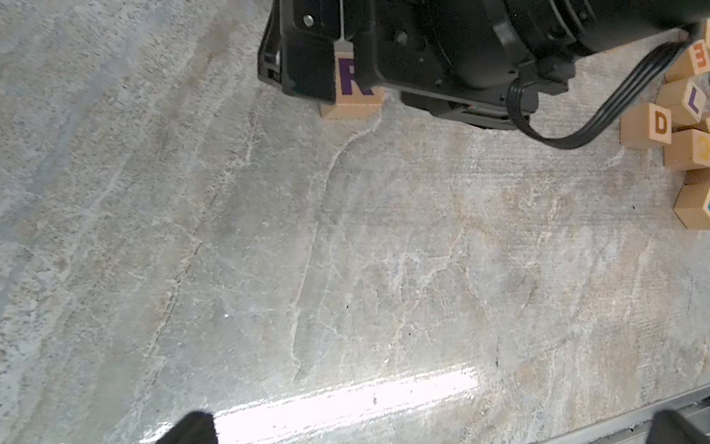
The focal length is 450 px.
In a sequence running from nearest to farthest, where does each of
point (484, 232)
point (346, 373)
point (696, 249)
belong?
1. point (346, 373)
2. point (484, 232)
3. point (696, 249)

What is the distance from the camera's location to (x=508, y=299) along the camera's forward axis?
0.320m

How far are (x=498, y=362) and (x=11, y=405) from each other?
0.858 feet

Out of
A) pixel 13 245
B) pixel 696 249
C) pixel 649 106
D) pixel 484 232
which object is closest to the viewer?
pixel 13 245

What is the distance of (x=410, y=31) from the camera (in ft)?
0.540

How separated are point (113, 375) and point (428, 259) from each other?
6.85 inches

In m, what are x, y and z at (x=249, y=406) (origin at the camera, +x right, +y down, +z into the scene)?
(-0.052, 0.090, 0.265)

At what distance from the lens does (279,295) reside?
0.269m

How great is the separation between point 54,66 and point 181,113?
0.055 meters

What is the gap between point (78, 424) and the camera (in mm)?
242

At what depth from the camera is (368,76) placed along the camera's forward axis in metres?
0.159

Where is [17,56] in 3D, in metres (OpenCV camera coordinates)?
(-0.151, -0.073, 0.232)

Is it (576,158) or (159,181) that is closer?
(159,181)

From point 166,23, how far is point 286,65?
0.116 metres

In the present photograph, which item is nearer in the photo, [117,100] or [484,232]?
[117,100]

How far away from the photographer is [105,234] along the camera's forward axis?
243 millimetres

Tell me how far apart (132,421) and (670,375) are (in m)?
0.408

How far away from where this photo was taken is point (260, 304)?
0.266m

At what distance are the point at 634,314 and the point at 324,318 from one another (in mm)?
271

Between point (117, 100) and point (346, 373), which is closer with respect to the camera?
point (117, 100)

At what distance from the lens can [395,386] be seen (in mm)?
291

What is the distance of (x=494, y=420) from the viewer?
0.315 meters

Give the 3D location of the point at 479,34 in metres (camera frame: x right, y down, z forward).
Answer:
(0.045, -0.062, 0.150)
